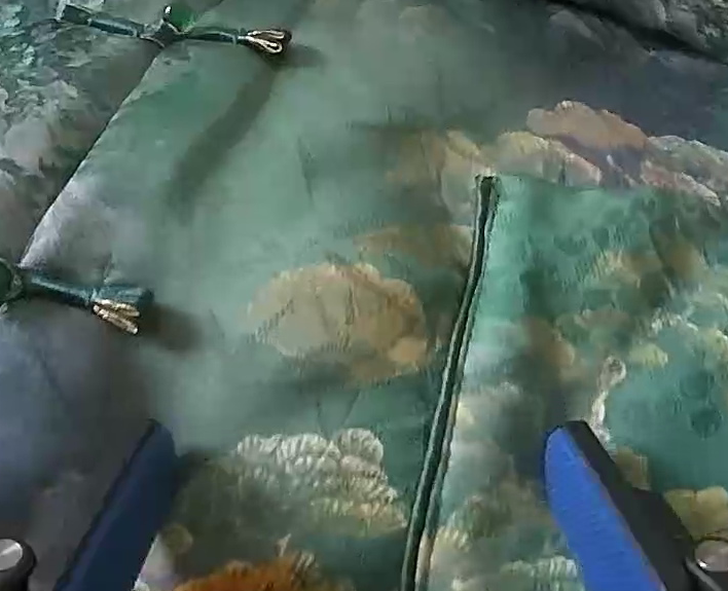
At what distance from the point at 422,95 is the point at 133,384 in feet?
0.356

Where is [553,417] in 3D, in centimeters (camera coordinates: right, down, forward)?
(3.7, 2.4, 11.8)

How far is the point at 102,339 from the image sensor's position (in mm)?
128

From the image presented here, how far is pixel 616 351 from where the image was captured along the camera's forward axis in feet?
0.408

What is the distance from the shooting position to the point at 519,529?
0.107m

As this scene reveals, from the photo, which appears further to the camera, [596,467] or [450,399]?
[450,399]

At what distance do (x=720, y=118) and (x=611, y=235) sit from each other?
88mm

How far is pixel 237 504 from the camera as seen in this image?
112mm

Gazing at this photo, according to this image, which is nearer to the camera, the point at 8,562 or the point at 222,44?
the point at 8,562

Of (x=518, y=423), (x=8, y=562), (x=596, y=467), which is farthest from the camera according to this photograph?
(x=518, y=423)

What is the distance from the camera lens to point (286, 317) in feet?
0.432

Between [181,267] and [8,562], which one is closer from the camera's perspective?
[8,562]

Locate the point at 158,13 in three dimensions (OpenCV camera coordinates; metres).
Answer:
(-0.071, -0.096, 0.194)

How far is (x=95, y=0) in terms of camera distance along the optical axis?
0.646 feet

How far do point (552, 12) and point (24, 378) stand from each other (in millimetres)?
211

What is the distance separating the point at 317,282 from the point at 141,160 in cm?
6.0

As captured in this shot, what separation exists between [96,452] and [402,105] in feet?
0.383

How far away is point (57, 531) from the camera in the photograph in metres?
0.075

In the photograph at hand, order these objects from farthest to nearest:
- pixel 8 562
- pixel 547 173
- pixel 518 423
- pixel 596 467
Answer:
pixel 547 173, pixel 518 423, pixel 596 467, pixel 8 562

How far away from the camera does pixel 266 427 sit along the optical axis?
0.120 meters

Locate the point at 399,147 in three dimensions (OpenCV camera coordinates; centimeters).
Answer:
(0.9, -3.7, 15.7)

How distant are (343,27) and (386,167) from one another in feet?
0.219

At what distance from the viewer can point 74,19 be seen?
0.190 meters
